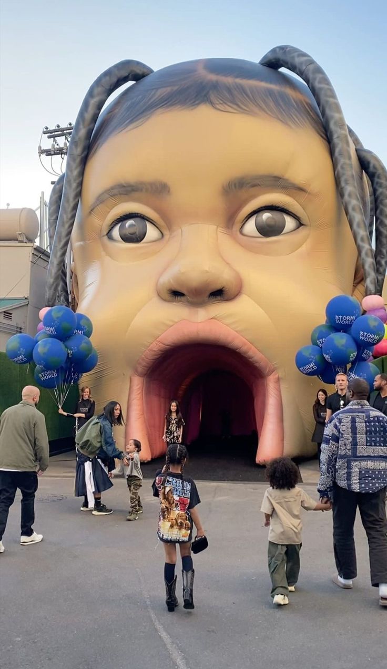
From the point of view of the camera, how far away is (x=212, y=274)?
30.4 ft

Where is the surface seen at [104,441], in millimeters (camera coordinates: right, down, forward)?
(-977, 1183, 6719)

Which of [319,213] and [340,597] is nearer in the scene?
[340,597]

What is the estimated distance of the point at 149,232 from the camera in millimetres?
10352

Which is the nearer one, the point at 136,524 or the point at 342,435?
the point at 342,435

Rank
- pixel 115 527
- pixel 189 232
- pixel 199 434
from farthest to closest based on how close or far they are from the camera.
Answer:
pixel 199 434
pixel 189 232
pixel 115 527

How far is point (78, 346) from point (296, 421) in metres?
3.59

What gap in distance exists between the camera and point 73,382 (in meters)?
10.2

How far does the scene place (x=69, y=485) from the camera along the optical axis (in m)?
8.58

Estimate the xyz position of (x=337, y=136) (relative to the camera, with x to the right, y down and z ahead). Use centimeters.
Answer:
(241, -331, 1017)

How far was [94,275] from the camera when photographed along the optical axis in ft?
35.6

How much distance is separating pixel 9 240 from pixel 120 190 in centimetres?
1198

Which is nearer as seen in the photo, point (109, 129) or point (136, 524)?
point (136, 524)

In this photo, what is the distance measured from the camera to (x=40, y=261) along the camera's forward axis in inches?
813

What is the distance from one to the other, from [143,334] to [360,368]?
3.38 meters

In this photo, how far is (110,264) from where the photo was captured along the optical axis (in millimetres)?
10570

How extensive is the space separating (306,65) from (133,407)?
6.61 meters

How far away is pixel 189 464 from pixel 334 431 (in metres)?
6.74

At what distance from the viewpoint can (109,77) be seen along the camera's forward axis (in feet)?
36.2

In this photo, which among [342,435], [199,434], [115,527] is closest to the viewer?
[342,435]

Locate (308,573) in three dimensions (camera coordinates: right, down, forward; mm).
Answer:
(856, 1782, 4539)

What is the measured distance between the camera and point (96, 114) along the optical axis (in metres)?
11.0

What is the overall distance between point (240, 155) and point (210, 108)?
3.33ft
